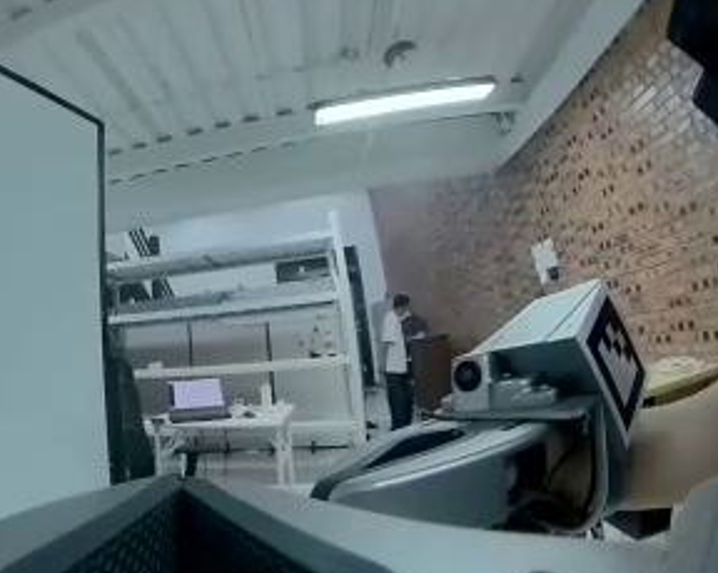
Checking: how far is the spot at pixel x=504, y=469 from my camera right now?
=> ~166 mm
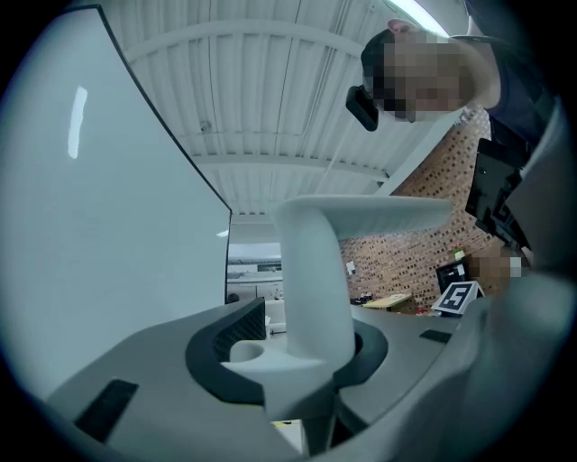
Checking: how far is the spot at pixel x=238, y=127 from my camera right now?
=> ~1405 mm
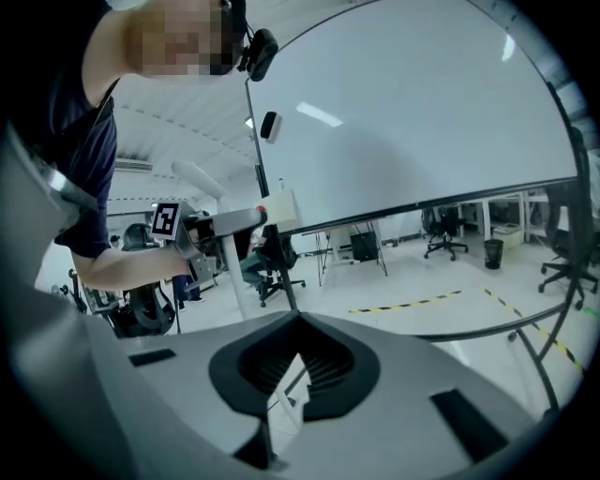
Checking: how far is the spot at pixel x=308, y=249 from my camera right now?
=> ~3590 mm
